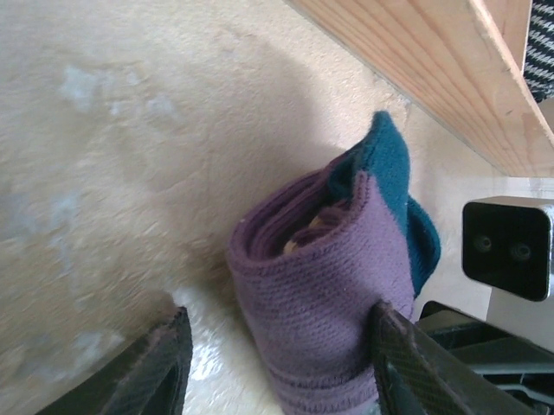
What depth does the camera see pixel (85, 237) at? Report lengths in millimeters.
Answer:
79mm
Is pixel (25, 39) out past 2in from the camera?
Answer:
Yep
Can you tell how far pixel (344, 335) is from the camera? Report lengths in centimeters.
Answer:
8.8cm
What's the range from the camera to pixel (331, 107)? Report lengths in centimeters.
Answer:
13.7cm
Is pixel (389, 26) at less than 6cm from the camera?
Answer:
Nope
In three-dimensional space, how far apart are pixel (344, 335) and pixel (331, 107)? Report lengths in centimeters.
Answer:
8.9cm
